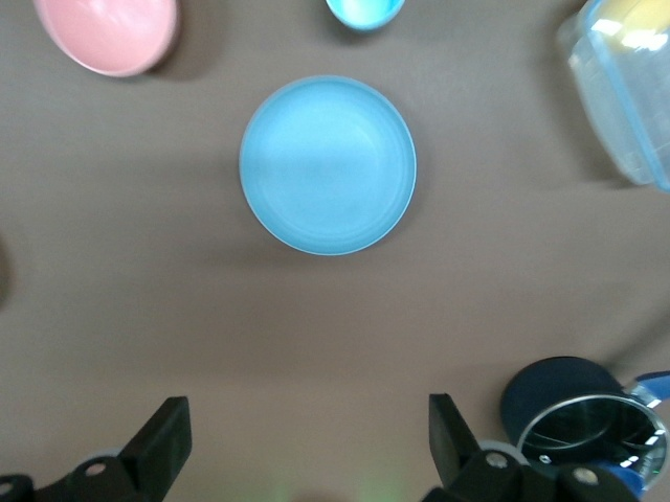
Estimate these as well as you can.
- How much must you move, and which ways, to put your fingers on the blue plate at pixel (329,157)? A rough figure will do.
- 0 cm to the right; 13 cm up; 33 cm forward.
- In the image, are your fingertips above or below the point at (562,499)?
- Above.
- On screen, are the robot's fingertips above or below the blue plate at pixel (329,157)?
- Below.
